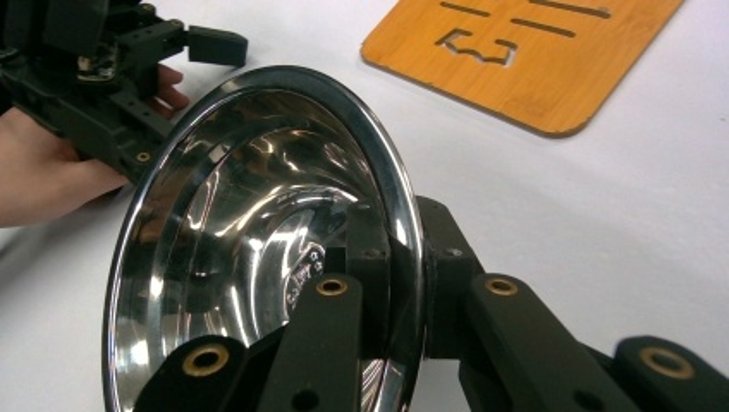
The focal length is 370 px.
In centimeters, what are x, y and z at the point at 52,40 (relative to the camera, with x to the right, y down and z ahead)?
(-14.7, -7.9, 17.5)

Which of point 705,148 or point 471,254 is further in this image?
point 705,148

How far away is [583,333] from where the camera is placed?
13.0 centimetres

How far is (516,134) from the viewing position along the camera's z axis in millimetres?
170

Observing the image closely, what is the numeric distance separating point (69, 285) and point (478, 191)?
27.9 cm

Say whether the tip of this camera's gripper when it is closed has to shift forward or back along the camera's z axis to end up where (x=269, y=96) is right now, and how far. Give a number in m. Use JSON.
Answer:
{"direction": "forward", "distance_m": 0.018}

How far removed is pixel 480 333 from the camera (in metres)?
0.065

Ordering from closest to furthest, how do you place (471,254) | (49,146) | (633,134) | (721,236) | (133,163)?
1. (471,254)
2. (721,236)
3. (633,134)
4. (133,163)
5. (49,146)

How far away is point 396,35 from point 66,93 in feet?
0.586

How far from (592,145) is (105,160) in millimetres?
233

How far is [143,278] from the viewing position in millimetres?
166

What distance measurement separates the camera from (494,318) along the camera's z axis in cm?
6.1

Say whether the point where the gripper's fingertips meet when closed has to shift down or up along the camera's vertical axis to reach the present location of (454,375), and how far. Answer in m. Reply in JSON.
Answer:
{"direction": "down", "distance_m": 0.055}

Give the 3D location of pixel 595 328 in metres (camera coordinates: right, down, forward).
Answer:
(0.081, 0.042, 0.129)

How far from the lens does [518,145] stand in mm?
168

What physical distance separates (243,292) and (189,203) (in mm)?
48

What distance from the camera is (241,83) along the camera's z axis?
13.5 cm

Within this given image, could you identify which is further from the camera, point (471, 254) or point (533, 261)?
point (533, 261)

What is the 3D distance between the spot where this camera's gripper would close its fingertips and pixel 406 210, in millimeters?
30

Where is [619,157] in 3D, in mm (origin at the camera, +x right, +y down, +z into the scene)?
(103, -20, 149)

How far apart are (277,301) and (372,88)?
5.20 inches

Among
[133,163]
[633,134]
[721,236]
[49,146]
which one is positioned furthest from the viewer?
[49,146]

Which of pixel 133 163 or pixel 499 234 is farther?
pixel 133 163

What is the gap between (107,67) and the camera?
0.199 meters

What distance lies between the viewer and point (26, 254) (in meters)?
0.297

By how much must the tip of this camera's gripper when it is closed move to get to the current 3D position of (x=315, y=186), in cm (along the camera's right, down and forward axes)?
(-2.9, -1.7, 4.4)
